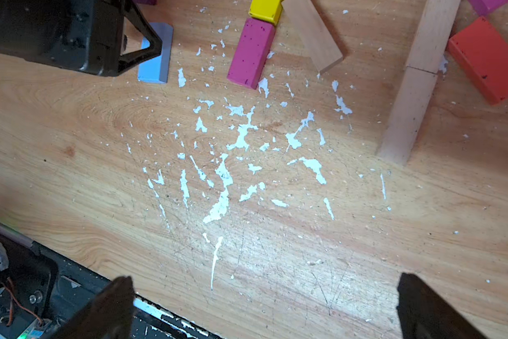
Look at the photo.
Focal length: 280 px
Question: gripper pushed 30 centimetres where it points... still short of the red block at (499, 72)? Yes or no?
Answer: no

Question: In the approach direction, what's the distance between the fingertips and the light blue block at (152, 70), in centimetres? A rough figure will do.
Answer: Roughly 24 centimetres ahead of the tips.

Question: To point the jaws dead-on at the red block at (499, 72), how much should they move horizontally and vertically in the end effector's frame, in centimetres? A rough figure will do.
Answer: It's 18 centimetres right and 3 centimetres up.

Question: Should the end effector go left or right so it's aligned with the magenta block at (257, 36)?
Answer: Left.

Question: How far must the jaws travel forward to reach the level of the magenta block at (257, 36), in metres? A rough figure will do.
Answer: 0.22 metres along the approach axis.

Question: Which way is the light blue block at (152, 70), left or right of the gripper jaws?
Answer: Left, that's it.

